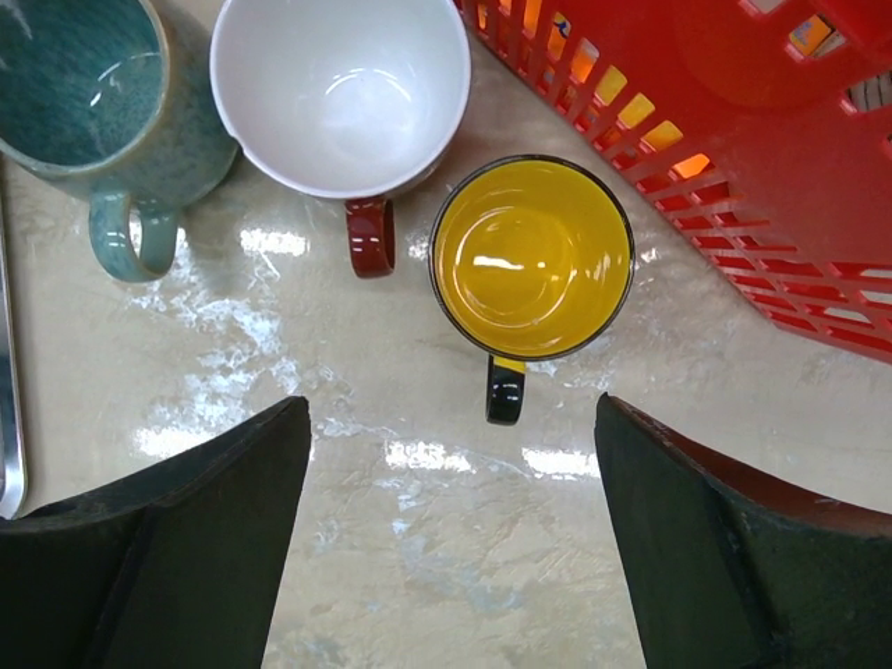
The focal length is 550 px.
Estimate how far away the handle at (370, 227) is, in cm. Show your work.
Actual span ~ 3.5 cm
Edges: (368, 198), (374, 276)
Apparent span = sqrt((374 - 368)**2 + (276 - 198)**2) = 78 px
Distance = focal length * actual span / apparent span = 550 * 3.5 / 78 = 24.7 cm
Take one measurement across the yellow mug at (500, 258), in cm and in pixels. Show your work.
Actual span ~ 8.6 cm
Edges: (443, 204), (588, 342)
Apparent span = sqrt((588 - 443)**2 + (342 - 204)**2) = 200 px
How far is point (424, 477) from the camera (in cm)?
33.0
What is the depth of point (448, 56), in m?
0.240
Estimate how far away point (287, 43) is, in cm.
25.5
